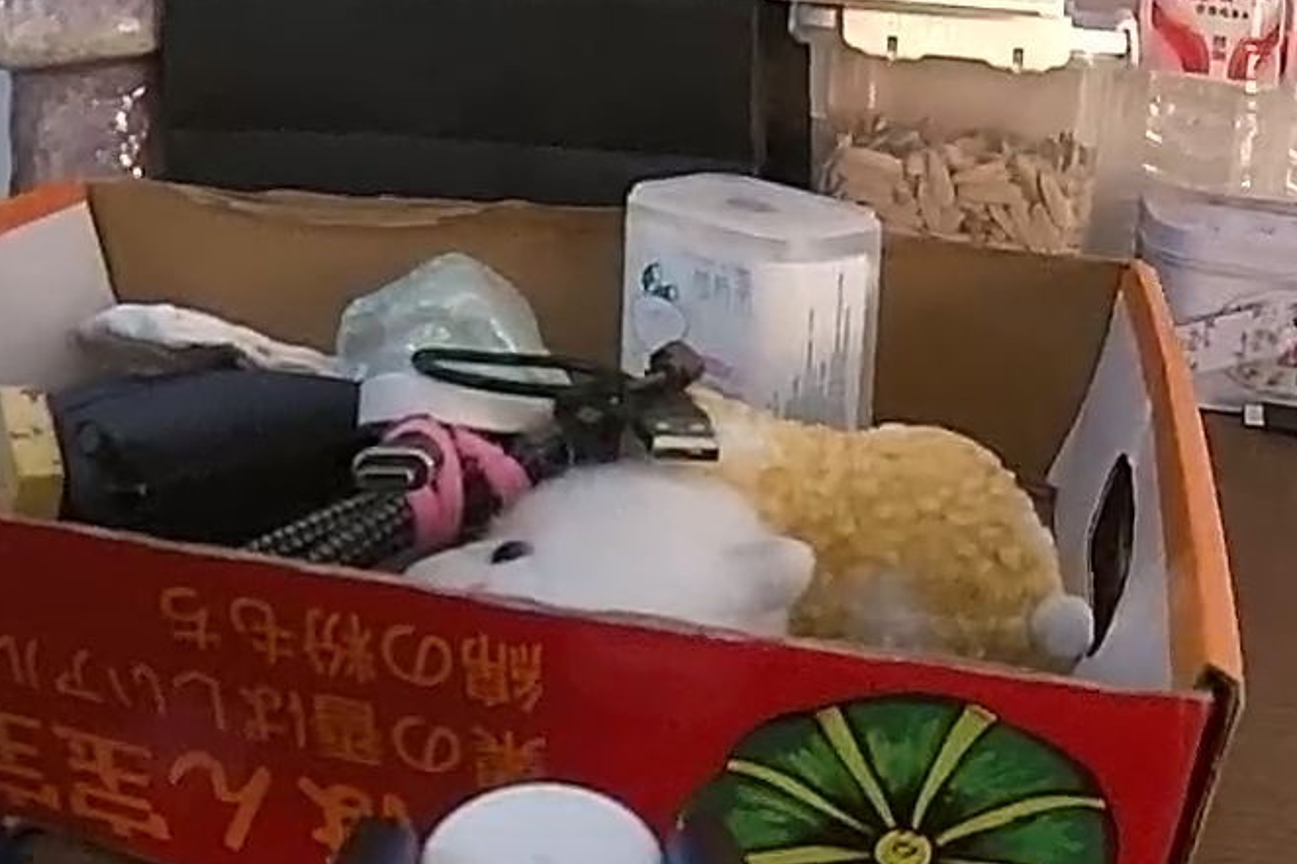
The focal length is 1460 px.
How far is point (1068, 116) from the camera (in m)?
0.473
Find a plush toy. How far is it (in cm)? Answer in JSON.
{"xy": [627, 535], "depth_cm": 23.3}
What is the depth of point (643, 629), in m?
0.187
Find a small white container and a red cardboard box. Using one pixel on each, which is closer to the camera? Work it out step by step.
Small white container: at (768, 279), depth ≈ 33.4 cm
Red cardboard box: at (214, 712), depth ≈ 21.8 cm
Comparison: 21.8 < 33.4
Closer: red cardboard box
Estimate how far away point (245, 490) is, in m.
0.289
